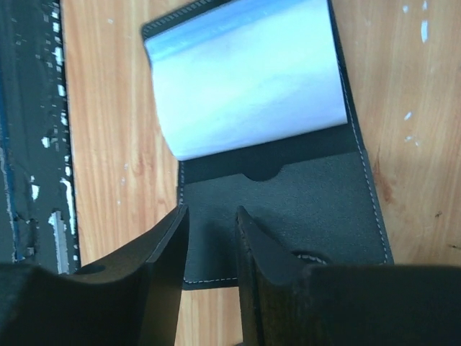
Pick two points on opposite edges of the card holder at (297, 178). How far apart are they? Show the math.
Actual size ≈ 10.0 cm
Edges: (179, 176), (360, 132)
Size in pixels = √((360 - 179)² + (176 - 132)²) = 186 px
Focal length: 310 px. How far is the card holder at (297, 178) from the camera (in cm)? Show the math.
Distance = focal length · actual size / size in pixels = 310 · 10.0 / 186 = 16.7 cm
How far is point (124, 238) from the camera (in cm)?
22.4
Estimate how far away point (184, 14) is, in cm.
17.0
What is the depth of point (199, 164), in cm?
17.8
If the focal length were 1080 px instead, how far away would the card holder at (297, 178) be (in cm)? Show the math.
Distance = focal length · actual size / size in pixels = 1080 · 10.0 / 186 = 58.1 cm
